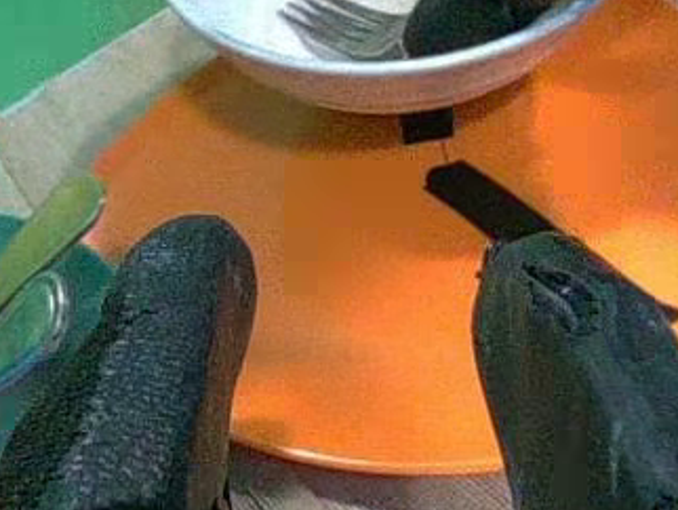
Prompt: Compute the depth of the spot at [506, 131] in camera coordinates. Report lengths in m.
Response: 0.283 m.

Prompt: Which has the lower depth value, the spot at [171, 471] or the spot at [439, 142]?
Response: The spot at [171, 471].

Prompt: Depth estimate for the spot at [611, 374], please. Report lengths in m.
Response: 0.070 m.

